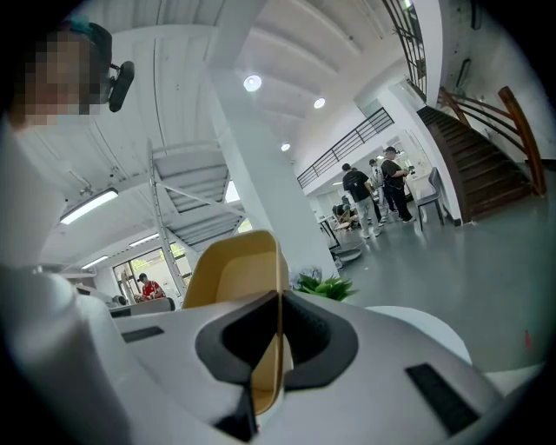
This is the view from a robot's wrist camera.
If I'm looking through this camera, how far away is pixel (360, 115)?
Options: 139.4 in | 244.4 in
139.4 in
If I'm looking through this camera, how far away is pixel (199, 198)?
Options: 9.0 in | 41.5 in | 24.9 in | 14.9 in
24.9 in
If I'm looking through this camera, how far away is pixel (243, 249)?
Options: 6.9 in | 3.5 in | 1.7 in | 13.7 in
6.9 in
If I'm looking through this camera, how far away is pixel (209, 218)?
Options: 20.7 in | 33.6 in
33.6 in
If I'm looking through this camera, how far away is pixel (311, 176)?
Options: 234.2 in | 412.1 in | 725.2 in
234.2 in
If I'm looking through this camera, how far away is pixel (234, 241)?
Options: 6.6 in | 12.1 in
6.6 in
